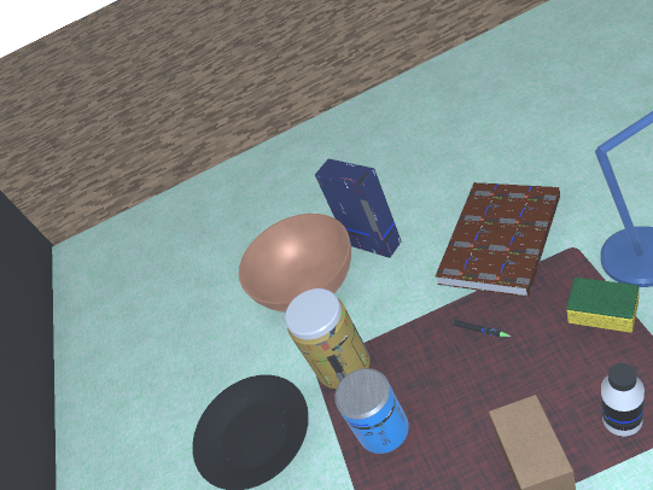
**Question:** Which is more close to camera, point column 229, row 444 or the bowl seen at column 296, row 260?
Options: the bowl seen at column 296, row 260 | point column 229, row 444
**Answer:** point column 229, row 444

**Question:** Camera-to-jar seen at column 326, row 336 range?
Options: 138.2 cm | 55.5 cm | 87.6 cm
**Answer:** 87.6 cm

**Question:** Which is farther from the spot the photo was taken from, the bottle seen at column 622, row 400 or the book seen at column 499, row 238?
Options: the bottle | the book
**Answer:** the book

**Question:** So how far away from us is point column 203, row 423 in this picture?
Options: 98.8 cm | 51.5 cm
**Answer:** 98.8 cm

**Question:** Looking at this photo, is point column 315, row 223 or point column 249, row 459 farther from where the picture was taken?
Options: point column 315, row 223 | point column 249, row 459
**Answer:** point column 315, row 223

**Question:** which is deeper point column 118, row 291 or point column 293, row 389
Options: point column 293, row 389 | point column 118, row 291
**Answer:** point column 118, row 291

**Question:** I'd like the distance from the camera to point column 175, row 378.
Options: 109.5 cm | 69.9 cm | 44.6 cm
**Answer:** 109.5 cm

